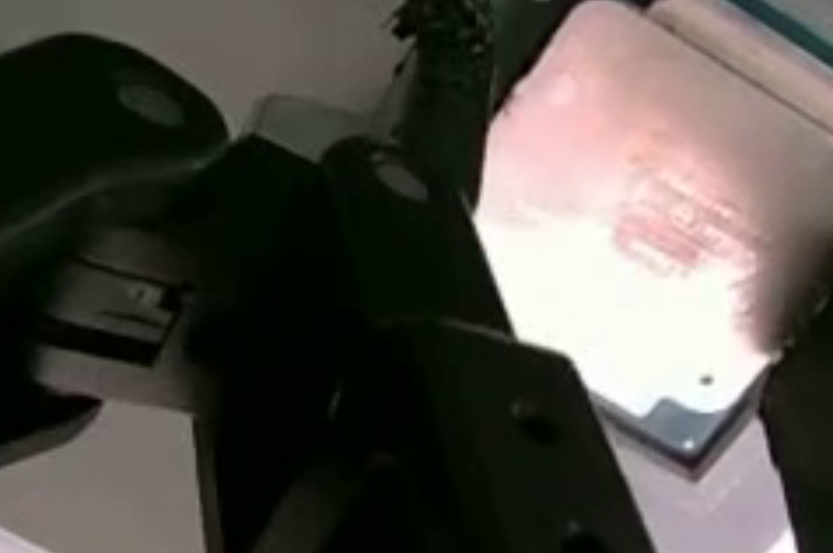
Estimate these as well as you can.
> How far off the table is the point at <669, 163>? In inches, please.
0.7 inches
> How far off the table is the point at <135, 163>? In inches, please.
2.7 inches
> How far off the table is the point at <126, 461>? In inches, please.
0.0 inches
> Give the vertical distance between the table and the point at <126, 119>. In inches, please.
2.5 inches
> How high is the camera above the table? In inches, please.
6.2 inches
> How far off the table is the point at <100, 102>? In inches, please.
2.4 inches
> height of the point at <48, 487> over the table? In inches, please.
0.0 inches
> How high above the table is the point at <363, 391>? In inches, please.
3.1 inches
